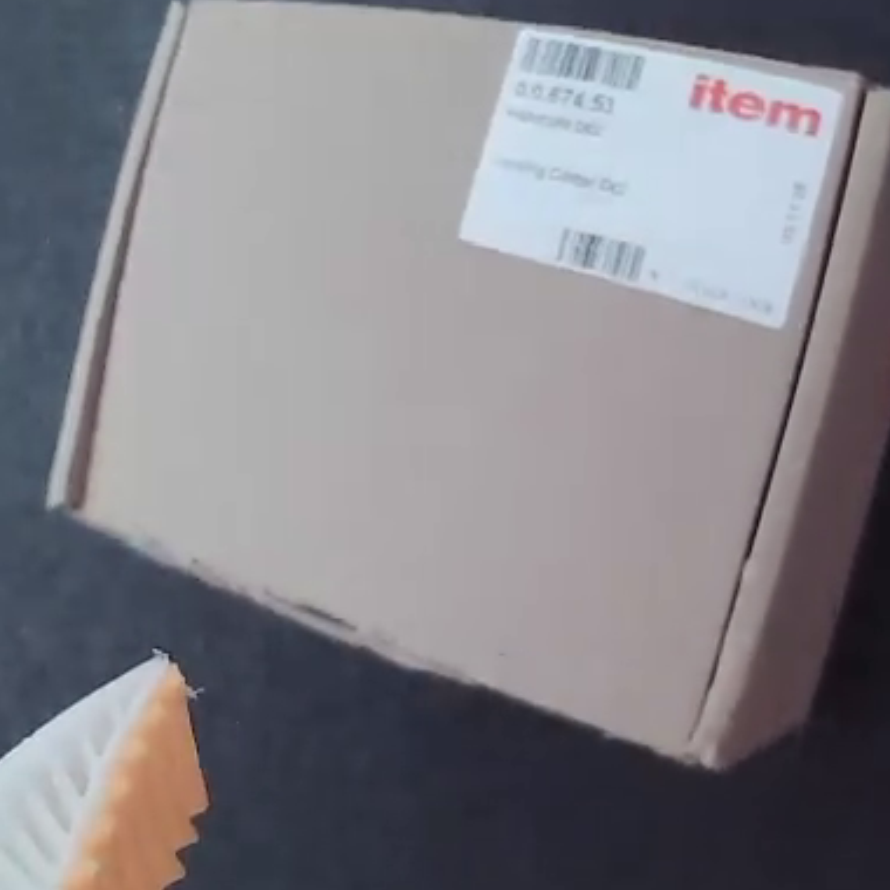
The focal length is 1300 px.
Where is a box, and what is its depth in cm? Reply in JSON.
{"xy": [497, 333], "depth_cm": 24.6}
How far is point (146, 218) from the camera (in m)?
0.28
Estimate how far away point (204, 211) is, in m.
0.27
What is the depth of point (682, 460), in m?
0.23
